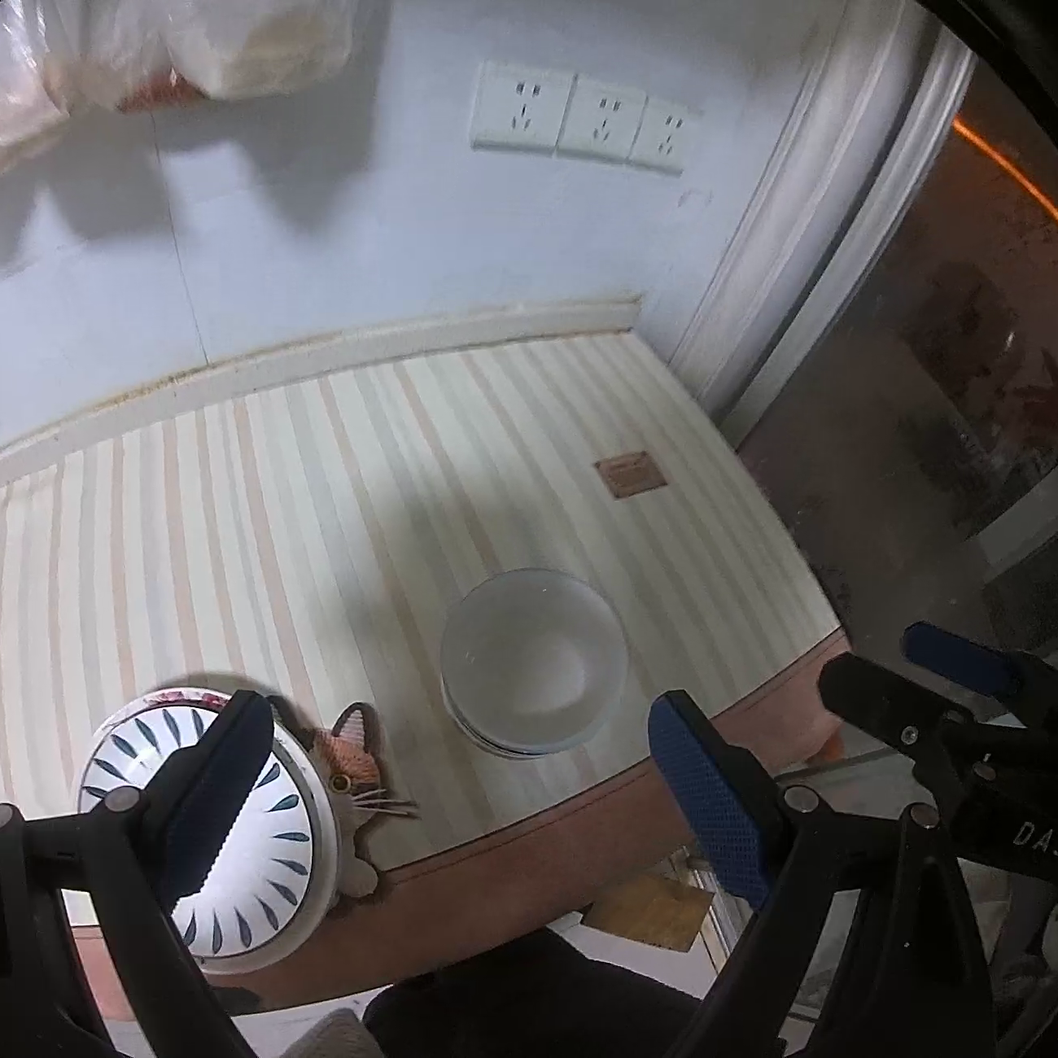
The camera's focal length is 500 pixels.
the plain white bowl at (534, 644) - width - 11.4 centimetres
